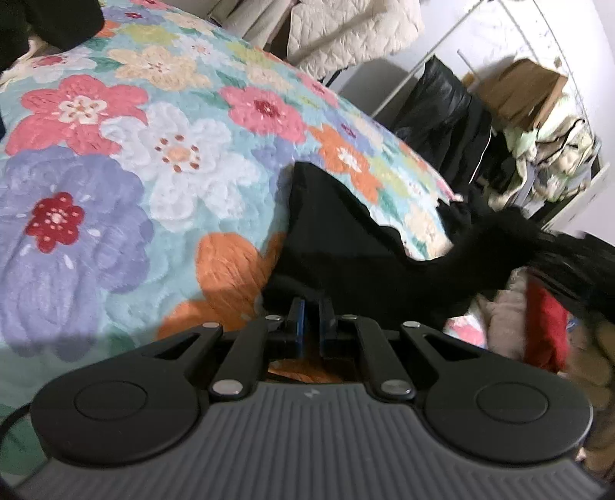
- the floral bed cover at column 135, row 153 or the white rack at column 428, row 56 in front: The floral bed cover.
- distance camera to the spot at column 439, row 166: 1.249 m.
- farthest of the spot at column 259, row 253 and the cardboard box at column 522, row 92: The cardboard box at column 522, row 92.
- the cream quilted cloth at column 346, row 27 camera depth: 0.812 m.
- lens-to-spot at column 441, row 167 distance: 1.271 m.
